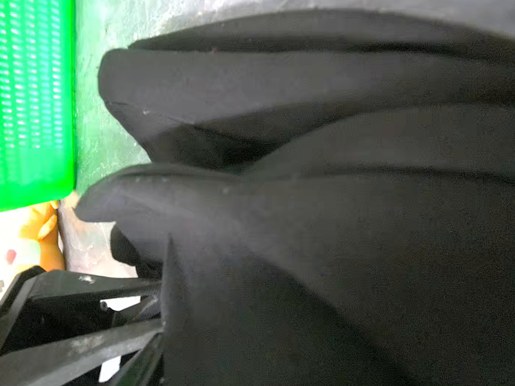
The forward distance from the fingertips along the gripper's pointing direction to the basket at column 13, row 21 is 9in.
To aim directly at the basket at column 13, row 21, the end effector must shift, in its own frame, up.
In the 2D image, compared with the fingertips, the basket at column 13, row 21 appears higher.
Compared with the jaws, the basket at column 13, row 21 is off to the left.
